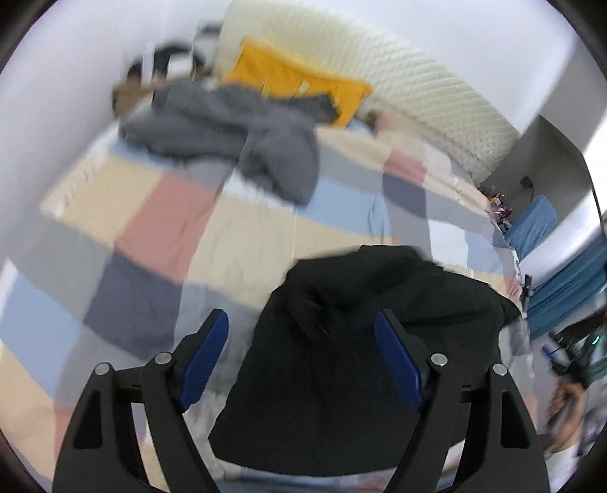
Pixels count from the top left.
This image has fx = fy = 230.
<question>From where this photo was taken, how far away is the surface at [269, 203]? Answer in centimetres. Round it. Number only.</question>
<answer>53</answer>
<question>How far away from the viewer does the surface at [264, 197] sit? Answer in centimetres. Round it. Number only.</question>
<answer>53</answer>
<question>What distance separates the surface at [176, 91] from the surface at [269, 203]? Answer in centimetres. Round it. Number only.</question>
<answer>50</answer>
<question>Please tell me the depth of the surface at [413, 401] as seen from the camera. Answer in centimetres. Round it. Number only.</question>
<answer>6</answer>
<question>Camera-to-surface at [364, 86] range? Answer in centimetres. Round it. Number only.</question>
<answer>84</answer>
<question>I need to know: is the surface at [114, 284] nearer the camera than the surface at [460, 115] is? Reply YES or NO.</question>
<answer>YES</answer>
